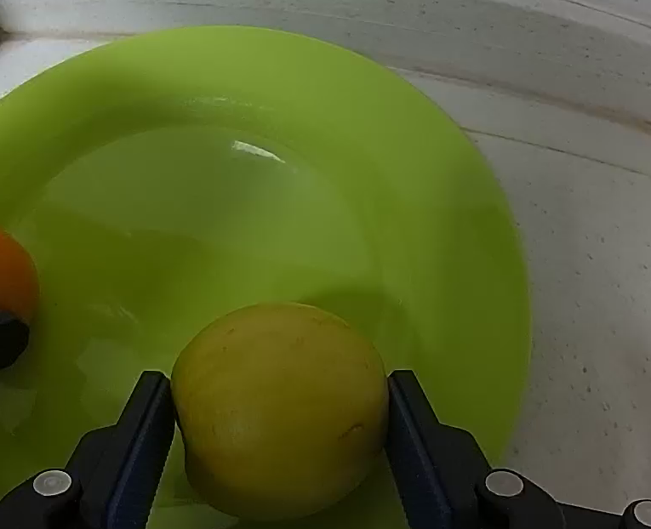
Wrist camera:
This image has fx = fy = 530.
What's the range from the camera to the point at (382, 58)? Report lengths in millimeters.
213 millimeters
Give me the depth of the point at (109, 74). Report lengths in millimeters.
189 millimeters
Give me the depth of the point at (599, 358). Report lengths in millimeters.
155 millimeters
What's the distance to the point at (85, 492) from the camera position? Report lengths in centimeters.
7.3 centimeters
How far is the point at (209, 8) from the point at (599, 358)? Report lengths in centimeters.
20.8 centimeters
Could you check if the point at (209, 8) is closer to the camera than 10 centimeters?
No
